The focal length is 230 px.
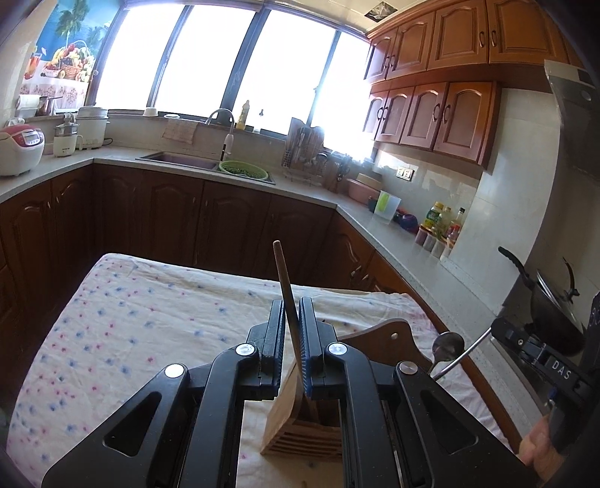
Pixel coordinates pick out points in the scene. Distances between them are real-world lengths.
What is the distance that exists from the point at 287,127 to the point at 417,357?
1838 mm

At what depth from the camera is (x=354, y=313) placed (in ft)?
1.534

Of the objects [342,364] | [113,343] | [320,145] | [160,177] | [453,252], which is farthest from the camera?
[320,145]

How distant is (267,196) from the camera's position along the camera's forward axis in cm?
117.2

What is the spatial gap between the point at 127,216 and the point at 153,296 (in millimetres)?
1018

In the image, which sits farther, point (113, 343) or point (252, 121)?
point (252, 121)

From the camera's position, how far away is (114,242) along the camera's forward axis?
1.110 meters

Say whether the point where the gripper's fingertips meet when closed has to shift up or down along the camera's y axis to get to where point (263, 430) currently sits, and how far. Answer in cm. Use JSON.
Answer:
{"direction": "down", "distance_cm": 18.1}

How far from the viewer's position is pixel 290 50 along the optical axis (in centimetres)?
138.6

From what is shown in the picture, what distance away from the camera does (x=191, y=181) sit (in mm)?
1066

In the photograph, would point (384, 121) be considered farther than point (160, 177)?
Yes

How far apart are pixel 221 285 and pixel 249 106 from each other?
146.9 centimetres

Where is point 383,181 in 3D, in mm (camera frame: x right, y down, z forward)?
(782, -537, 1751)

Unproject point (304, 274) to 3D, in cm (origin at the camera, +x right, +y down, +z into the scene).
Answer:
(9.8, 17.1, 141.5)

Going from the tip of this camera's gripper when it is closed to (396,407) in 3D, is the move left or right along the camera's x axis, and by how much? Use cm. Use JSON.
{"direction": "right", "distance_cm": 3.6}

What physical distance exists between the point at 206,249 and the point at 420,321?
1.102 meters

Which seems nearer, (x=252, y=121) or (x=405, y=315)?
(x=405, y=315)

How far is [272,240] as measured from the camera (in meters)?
1.283

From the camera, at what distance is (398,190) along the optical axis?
1540 mm

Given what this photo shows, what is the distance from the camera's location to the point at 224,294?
40.9 cm

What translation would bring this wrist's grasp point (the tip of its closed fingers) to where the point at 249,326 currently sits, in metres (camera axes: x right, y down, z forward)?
(-0.065, 0.096, 0.231)

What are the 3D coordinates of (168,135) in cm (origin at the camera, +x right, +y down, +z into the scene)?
(-86.3, -79.9, 136.6)

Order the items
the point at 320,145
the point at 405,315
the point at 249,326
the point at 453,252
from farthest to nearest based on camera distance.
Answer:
the point at 320,145
the point at 453,252
the point at 405,315
the point at 249,326

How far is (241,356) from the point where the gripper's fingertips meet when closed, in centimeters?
5.8

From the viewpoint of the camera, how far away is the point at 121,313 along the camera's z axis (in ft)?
0.933

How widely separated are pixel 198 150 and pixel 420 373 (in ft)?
5.633

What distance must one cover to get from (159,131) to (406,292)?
1783 millimetres
